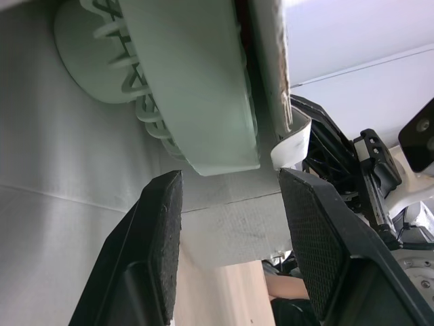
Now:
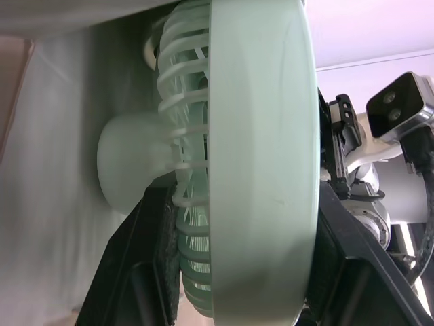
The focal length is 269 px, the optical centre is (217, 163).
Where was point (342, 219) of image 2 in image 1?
on the gripper
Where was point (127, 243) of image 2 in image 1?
on the gripper
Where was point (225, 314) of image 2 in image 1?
out of view
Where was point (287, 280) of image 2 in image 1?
out of view
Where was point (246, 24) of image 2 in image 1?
out of view
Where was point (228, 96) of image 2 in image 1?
out of view
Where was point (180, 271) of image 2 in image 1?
on the gripper
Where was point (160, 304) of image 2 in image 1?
on the gripper
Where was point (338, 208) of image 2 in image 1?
on the gripper
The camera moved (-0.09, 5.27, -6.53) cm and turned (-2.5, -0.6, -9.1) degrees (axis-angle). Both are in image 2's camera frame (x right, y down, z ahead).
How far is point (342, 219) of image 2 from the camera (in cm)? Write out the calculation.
Same point in image 1: it moves with the camera, so can't triangulate
Depth by eye ≈ 6.4 cm
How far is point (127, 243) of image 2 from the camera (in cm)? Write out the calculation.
Same point in image 1: it moves with the camera, so can't triangulate
Depth by eye ≈ 6.1 cm
